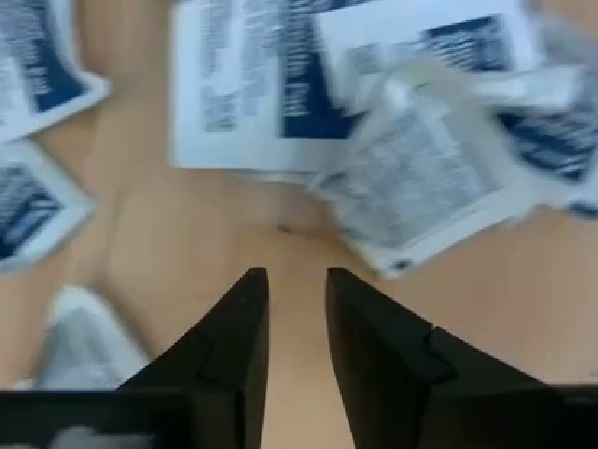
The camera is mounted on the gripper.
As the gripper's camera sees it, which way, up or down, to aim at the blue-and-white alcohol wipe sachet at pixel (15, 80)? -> up
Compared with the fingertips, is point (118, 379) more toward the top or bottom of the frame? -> bottom
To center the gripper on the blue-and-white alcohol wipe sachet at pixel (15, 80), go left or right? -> left
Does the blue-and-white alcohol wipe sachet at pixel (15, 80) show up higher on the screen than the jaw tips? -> yes
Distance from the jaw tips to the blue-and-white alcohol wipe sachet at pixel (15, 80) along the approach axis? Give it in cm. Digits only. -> 4
